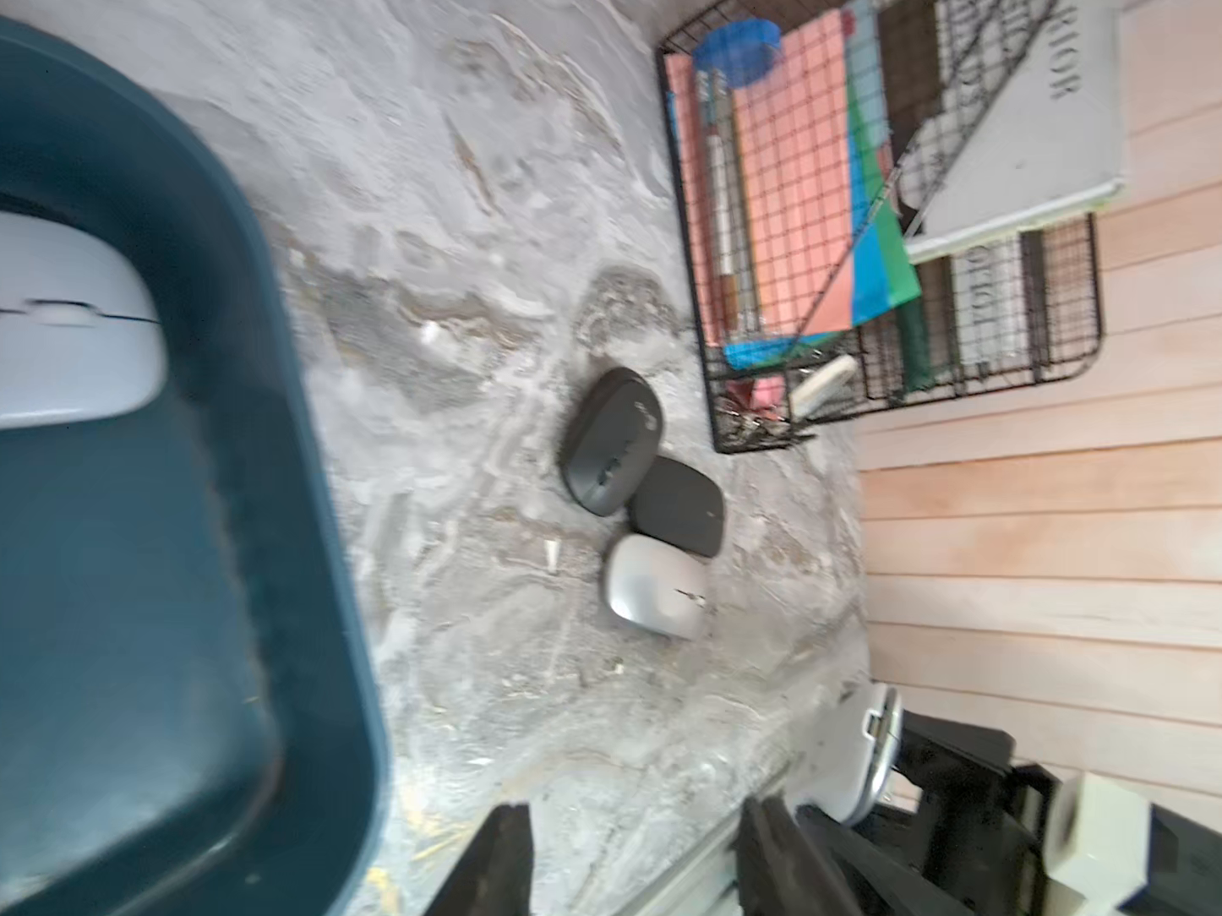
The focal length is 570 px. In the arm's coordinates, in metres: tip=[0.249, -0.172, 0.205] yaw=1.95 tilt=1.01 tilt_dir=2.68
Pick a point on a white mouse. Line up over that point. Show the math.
White mouse: at (0, 326)
Where the gripper would land: (255, 684)
Gap right in the picture ≈ -0.076 m
Gap up in the picture ≈ 0.102 m
Picture right, in the arm's axes = (cos(yaw), sin(yaw)) = (cos(1.95), sin(1.95)) = (-0.370, 0.929)
Picture up, in the arm's axes = (-sin(yaw), cos(yaw)) = (-0.929, -0.370)
Move = gap right · picture right + gap up · picture up = -0.076 · (-0.370, 0.929) + 0.102 · (-0.929, -0.370) = (-0.067, -0.108) m
New position = tip + move = (0.249, -0.172) + (-0.067, -0.108) = (0.182, -0.280) m
Distance to move = √((-0.067)² + (-0.108)²) = 0.127 m
Lined up already (within 0.02 m)? 0.127 ≥ 0.02, so no
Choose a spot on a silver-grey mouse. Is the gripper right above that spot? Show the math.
Silver-grey mouse: at (653, 576)
Where the gripper would land: (255, 684)
Gap right in the picture ≈ 0.221 m
Gap up in the picture ≈ 0.037 m
Picture right, in the arm's axes = (cos(yaw), sin(yaw)) = (cos(1.95), sin(1.95)) = (-0.370, 0.929)
Picture up, in the arm's axes = (-sin(yaw), cos(yaw)) = (-0.929, -0.370)
Move = gap right · picture right + gap up · picture up = 0.221 · (-0.370, 0.929) + 0.037 · (-0.929, -0.370) = (-0.116, 0.192) m
New position = tip + move = (0.249, -0.172) + (-0.116, 0.192) = (0.133, 0.020) m
Distance to move = √((-0.116)² + 0.192²) = 0.224 m
Lined up (within 0.02 m)? 0.224 ≥ 0.02, so no
